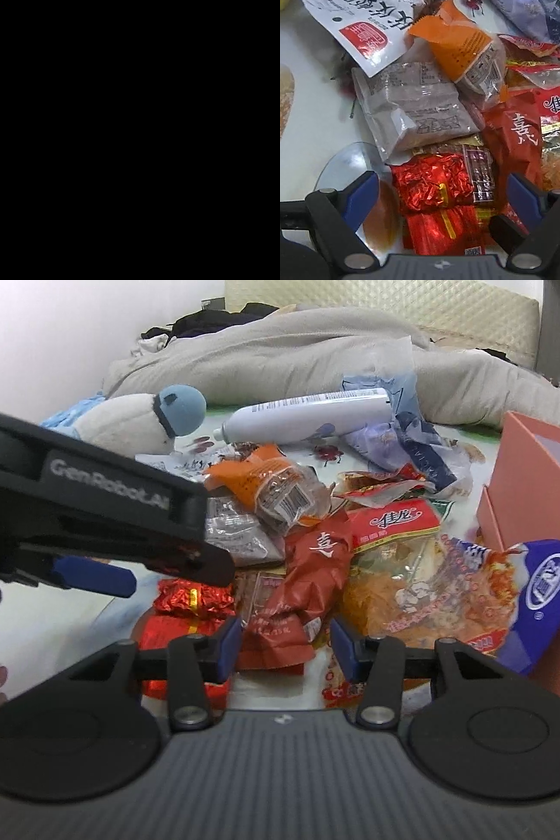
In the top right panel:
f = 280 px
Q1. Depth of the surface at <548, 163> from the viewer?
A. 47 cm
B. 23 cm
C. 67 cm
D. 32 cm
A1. B

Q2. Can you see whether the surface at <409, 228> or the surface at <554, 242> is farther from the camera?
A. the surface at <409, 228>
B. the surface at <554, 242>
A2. A

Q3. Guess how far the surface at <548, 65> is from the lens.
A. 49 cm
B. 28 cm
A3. B

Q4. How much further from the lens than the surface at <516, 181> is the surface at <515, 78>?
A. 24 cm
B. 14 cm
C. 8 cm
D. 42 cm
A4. B

